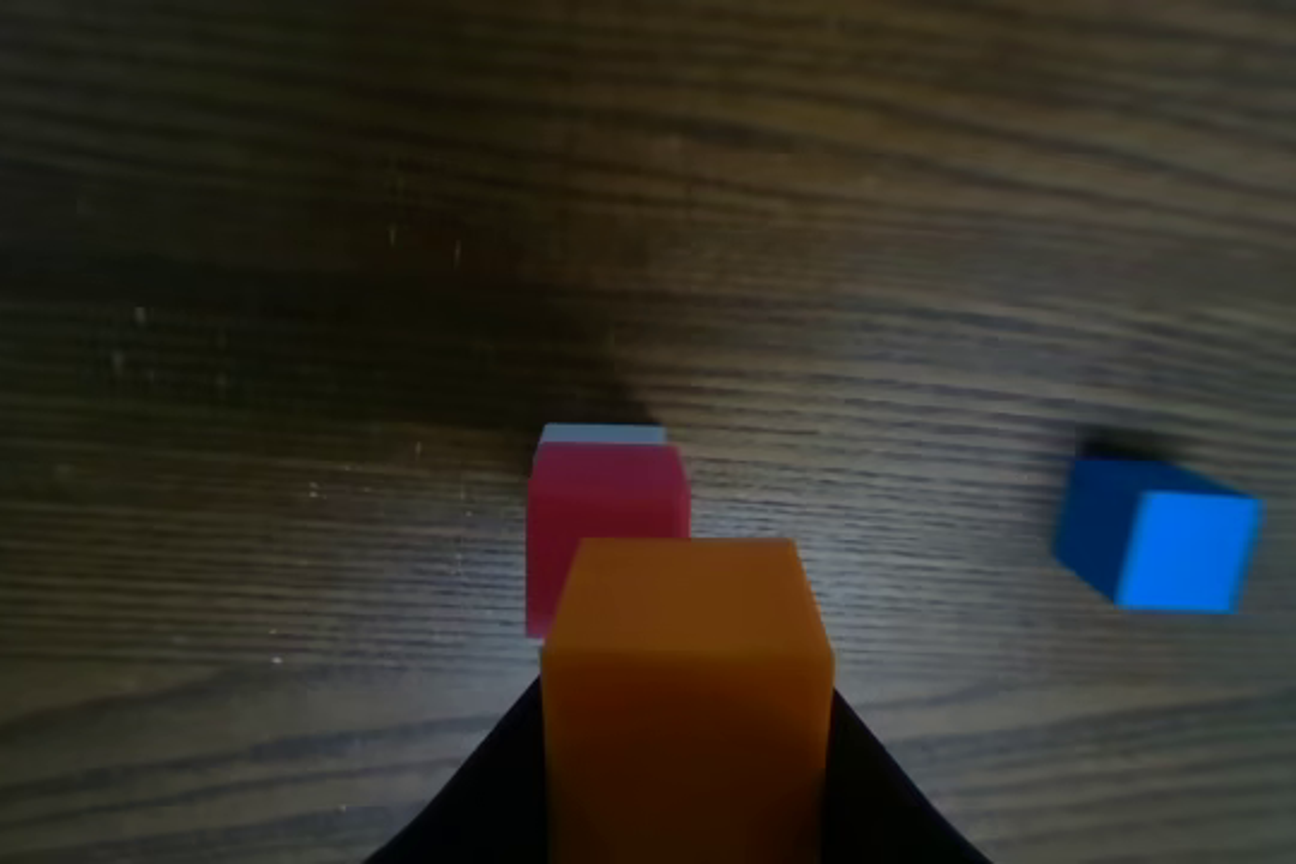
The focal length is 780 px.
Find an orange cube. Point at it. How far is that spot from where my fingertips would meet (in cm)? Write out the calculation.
Where the fingertips would meet: at (676, 722), depth ~ 9.6 cm
Orange cube: at (687, 661), depth ~ 7.2 cm
Ahead = object depth - fingertip depth = 7.2 - 9.6 = -2.4 cm
Right of the fingertips ~ 0.1 cm
Down from the fingertips ~ -1.5 cm
Total distance = sqrt(ahead**2 + right**2 + down**2) = sqrt((-2.4)**2 + 0.1**2 + (-1.5)**2) = 2.8 cm
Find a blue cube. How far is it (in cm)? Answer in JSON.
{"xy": [1158, 526], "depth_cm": 15.8}
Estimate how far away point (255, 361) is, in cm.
16.1
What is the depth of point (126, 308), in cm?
15.7
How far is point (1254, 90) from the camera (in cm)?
16.5
